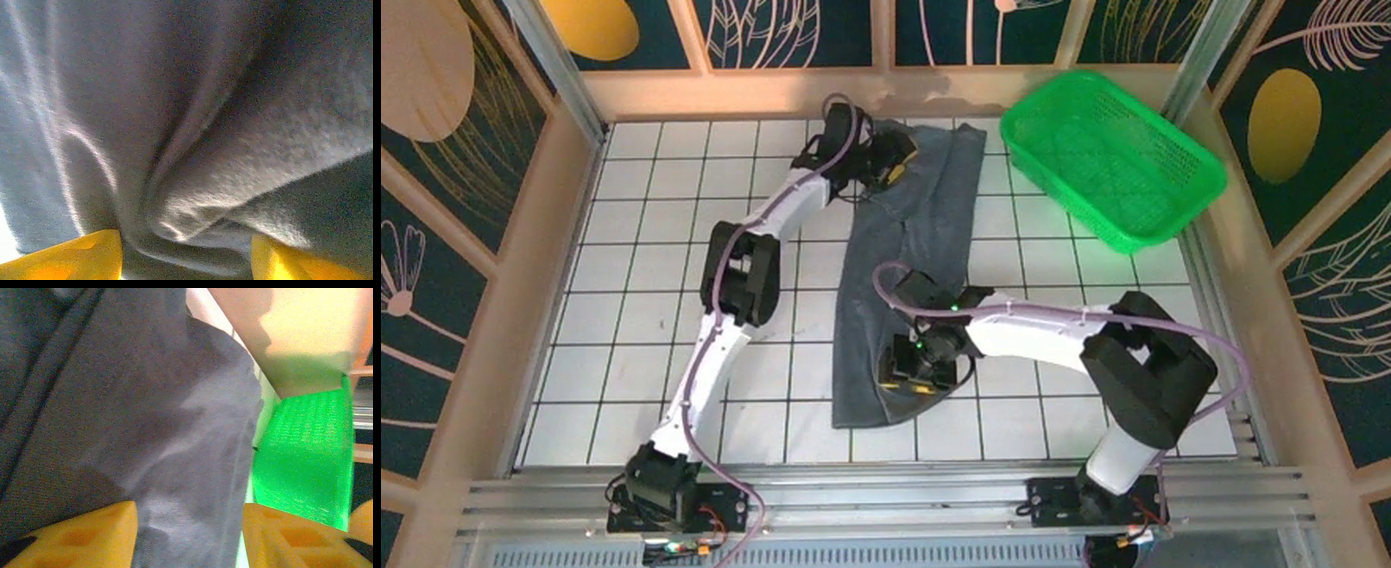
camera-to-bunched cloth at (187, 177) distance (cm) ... 8.5
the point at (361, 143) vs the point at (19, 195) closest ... point at (361, 143)
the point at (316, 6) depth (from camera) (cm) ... 6.3
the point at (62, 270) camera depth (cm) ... 7.1
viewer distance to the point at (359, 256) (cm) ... 7.1
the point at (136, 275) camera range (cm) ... 11.6
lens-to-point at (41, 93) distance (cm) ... 10.2
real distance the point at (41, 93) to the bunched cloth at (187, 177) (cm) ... 6.0
